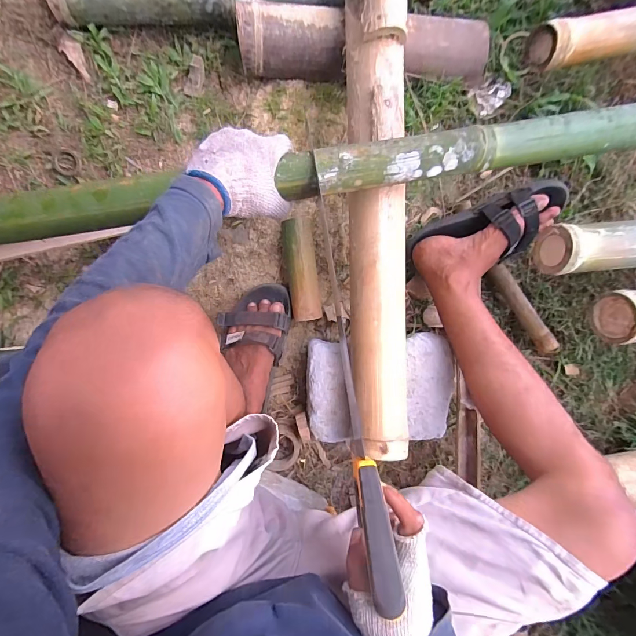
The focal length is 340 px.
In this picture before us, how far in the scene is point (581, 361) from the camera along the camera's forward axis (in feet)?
2.208

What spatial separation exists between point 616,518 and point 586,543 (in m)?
0.050

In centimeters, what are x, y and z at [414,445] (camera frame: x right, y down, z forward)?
(19.6, 26.0, 69.8)

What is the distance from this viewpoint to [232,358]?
1.991ft

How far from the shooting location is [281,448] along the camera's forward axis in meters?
0.656

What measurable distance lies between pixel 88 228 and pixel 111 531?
0.396 meters

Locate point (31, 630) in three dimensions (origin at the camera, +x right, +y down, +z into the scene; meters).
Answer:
(-0.127, 0.139, 0.149)

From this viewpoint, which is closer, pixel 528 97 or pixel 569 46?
pixel 569 46

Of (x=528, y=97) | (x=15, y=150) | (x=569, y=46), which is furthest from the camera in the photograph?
(x=528, y=97)

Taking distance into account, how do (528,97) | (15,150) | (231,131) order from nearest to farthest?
(231,131) → (15,150) → (528,97)

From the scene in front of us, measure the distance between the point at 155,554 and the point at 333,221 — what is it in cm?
55.9

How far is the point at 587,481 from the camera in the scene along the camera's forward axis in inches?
16.33

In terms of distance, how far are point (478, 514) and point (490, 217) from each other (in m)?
0.461

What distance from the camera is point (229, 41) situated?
2.148 ft

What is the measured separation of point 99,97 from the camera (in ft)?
2.046

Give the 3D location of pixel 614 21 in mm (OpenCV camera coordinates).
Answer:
(440, -438, 525)

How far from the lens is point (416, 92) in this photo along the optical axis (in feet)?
2.172

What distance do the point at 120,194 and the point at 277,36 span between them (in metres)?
0.380

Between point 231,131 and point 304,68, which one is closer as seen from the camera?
point 231,131

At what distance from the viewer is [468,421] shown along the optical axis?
0.636 meters

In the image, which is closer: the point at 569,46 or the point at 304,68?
the point at 569,46

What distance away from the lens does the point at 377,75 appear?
20.29 inches

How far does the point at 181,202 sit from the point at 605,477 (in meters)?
0.596
